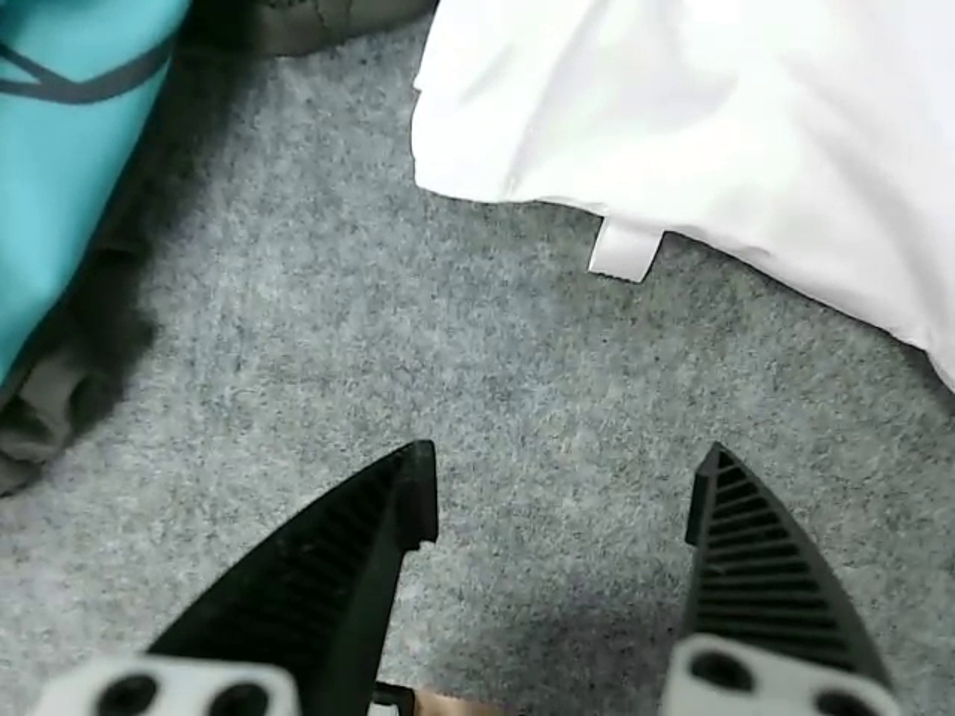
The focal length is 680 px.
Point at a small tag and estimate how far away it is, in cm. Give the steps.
Location: (624, 249)
Endpoints: (596, 242), (652, 258)
Size in pixels = √((652 - 596)² + (258 - 242)²) = 58 px
True size ≈ 1.5 cm
Distance = focal length × true size / size in pixels = 680 × 1.5 / 58 = 17.6 cm
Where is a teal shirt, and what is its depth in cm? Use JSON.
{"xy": [76, 136], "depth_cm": 13.3}
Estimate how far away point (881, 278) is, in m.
0.172
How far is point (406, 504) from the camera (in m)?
0.116
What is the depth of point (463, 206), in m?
0.169
